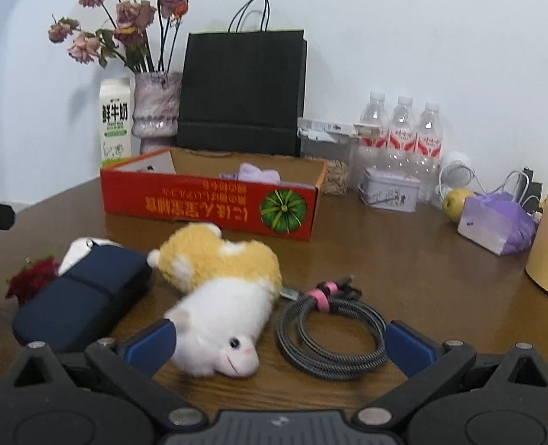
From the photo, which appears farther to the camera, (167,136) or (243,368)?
(167,136)

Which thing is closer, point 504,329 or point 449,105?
point 504,329

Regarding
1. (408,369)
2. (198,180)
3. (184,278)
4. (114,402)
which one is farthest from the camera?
(198,180)

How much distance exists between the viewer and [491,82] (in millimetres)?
567

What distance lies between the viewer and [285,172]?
2.002 ft

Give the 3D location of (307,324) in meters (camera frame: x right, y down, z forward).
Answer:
(0.027, 0.082, 0.251)

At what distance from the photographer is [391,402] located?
5.7cm

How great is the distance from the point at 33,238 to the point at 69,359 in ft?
1.325

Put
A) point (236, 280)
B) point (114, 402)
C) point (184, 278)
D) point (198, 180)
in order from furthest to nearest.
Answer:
point (198, 180) → point (184, 278) → point (236, 280) → point (114, 402)

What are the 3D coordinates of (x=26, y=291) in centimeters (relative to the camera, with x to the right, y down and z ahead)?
(-21.4, 5.4, 21.1)

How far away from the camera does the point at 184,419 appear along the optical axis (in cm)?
5.2

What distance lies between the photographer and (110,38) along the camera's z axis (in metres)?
0.586

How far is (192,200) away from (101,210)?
0.185 m

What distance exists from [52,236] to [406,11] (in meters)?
0.801

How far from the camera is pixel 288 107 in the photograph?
1.905ft

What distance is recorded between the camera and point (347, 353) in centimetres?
21.9

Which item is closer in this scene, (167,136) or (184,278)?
(184,278)

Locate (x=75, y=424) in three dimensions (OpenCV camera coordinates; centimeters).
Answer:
(-3.8, 3.8, 4.3)

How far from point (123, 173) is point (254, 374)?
0.353m

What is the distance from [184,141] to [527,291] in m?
0.669

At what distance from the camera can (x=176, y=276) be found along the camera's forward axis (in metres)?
0.242

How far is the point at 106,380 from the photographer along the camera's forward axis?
0.218 ft

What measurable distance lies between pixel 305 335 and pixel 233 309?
5.6cm
